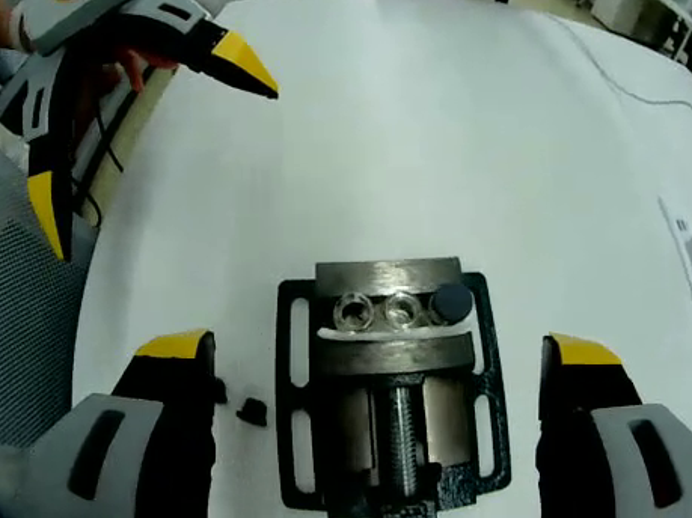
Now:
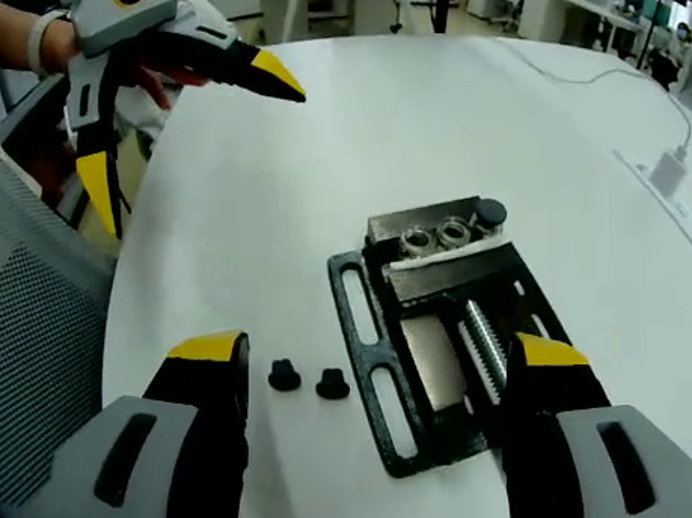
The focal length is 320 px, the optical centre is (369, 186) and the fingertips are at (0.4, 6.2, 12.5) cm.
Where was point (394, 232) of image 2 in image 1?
[340, 288]
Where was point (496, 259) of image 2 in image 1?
[446, 351]
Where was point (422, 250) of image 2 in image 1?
[361, 323]
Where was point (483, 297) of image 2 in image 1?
[419, 383]
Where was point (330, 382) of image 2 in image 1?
[253, 410]
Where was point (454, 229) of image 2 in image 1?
[407, 304]
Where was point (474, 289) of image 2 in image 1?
[409, 379]
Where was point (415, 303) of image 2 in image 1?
[338, 379]
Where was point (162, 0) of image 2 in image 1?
out of view
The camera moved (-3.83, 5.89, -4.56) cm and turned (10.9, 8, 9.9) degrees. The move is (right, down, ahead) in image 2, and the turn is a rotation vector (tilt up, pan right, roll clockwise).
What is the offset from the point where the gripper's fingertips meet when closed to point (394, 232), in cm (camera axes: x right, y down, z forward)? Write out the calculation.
Match in image 1: (340, 288)
Lens distortion: small
Corrected for the turn = (340, 288) rotated by (-10.9, -8, -9.9) degrees = (315, 371)
Parallax in y = 371 - 232 = 139 px
Pixels from centre = 371 - 186 = 185 px
Depth = (focal length * move down - pixels from centre * move ahead) / parallax = (320 * 5.89 - 185 * (-4.56)) / 139 = (1884.8 - (-843.6)) / 139 = 2728.4 / 139 = 19.6 cm
Right of the camera = (x - centre x) * depth / focal length = (394 - 369) * 19.6 / 320 = 1.5 cm
Down from the camera = (y - centre y) * depth / focal length = (232 - 186) * 19.6 / 320 = 2.8 cm
From the fingertips = (right, down, depth) - fingertips = (1.5, 2.8, 19.6) - (0.4, 6.2, 12.5) = (1.1, -3.4, 7.1) cm
Between the fingers? no
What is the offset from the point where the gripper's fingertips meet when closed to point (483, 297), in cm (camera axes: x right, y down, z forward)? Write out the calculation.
Match in image 1: (419, 383)
Lens distortion: too large to triangulate
Depth by eye: about 16.7 cm
Right of the camera: about 6.5 cm
Down from the camera: about 6.4 cm
From the fingertips = (right, down, depth) - fingertips = (6.5, 6.4, 16.7) - (0.4, 6.2, 12.5) = (6.1, 0.2, 4.2) cm
Between the fingers? no
